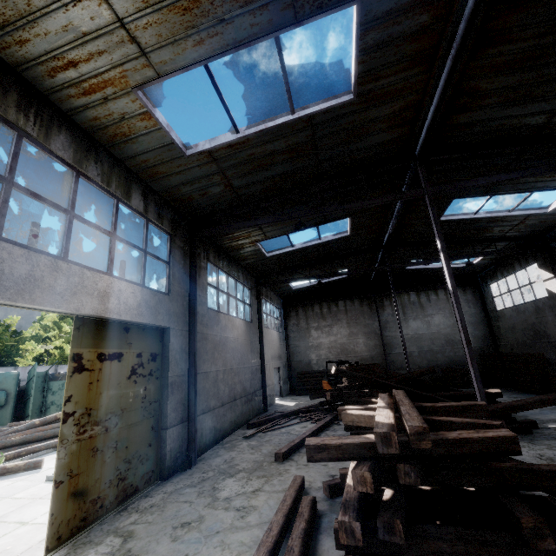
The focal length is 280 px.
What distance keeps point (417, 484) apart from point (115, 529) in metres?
5.37

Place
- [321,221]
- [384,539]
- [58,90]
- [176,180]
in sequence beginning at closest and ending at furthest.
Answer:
[384,539] < [58,90] < [176,180] < [321,221]

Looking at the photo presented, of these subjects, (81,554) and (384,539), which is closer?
(384,539)

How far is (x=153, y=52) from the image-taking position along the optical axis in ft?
16.3

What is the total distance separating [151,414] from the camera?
284 inches

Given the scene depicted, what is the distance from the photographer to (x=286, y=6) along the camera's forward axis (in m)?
4.67

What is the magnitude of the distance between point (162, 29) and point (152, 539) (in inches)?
338

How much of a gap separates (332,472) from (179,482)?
380 centimetres

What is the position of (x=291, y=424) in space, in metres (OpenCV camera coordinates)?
(0.57, 6.22, 11.81)

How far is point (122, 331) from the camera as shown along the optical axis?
6.63 m

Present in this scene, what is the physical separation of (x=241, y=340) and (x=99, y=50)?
11512 millimetres

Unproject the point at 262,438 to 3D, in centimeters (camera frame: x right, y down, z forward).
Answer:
(-56, 591, 1025)

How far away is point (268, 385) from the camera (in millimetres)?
17172

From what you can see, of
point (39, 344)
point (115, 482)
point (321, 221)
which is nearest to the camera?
point (115, 482)

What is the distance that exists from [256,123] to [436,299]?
69.8ft

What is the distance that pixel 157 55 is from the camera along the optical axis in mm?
5008

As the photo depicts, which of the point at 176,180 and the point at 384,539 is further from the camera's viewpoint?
the point at 176,180

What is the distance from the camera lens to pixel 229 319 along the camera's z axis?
41.5 feet

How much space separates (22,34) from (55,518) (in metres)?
7.88

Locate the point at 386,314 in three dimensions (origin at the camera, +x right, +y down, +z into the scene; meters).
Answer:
(8.99, 3.07, 23.11)

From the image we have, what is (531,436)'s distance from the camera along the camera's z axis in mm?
8133

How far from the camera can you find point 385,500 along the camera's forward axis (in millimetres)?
3559

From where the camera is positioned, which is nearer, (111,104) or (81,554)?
(81,554)
